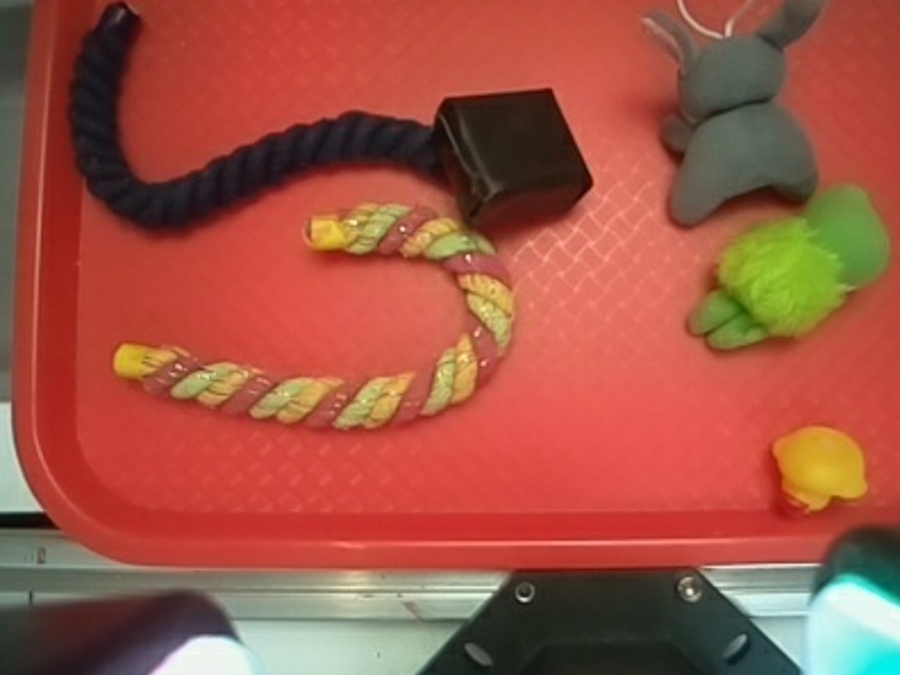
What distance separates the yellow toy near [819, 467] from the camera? 27.3 cm
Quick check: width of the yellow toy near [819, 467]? 3.1 cm
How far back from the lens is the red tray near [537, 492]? 28.4 cm
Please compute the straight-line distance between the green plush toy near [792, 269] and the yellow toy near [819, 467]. 7.3 cm
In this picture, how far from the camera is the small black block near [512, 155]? 25.3 cm
